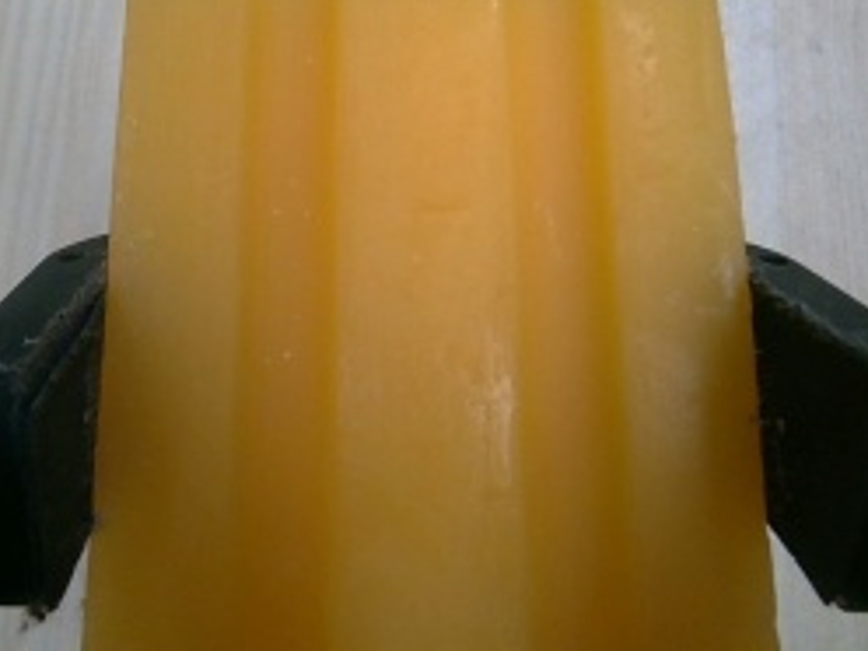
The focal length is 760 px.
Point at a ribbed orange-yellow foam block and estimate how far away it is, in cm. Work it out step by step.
Pixel: (428, 449)
Endpoints: (110, 286), (743, 286)
Apparent span = 743 - 110 = 633 px
True span ≈ 6.5 cm
Depth = focal length × true span / apparent span = 760 × 6.5 / 633 = 7.8 cm
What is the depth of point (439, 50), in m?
0.080
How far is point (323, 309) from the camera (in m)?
0.077
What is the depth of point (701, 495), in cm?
7.4
